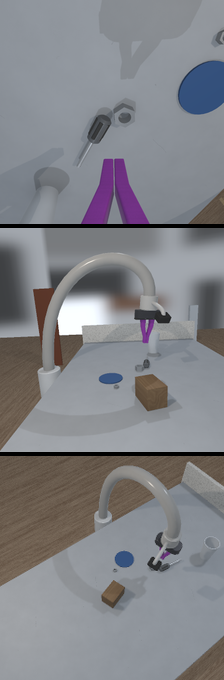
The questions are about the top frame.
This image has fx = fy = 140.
Q1. How long would a straight line from the nut at pixel <125, 120> to the screwdriver at pixel <96, 134> be (cm)? Answer in a sentence.
A1. The real-world distance between the nut at pixel <125, 120> and the screwdriver at pixel <96, 134> is approximately 5.4 centimetres.

Q2. please estimate depth for the nut at pixel <125, 120>
Use cm. Answer in a sentence.
A2. The camera depth at the nut at pixel <125, 120> is 23.4 centimetres.

Q3. is pixel <208, 119> more distant from the lens than the screwdriver at pixel <96, 134>
Yes or no?
A3. Yes.

Q4. So how far away from us is the coaster at pixel <202, 88> in this picture (cm)? Answer in a sentence.
A4. From the lens, the coaster at pixel <202, 88> is about 22.3 centimetres away.

Q5. Where along the depth axis is pixel <5, 115>, counting from the camera (cm)? Answer in a sentence.
A5. As far as I can tell, pixel <5, 115> is 22.3 centimetres from the camera.

Q6. the depth at pixel <88, 79> (cm)? Answer in a sentence.
A6. Pixel <88, 79> lies at roughly 20.7 centimetres from the camera.

Q7. How far does pixel <195, 121> lie from the point of view of this shot (cm)? Answer in a sentence.
A7. Relative to the camera, pixel <195, 121> sits at a depth of 25.5 centimetres.

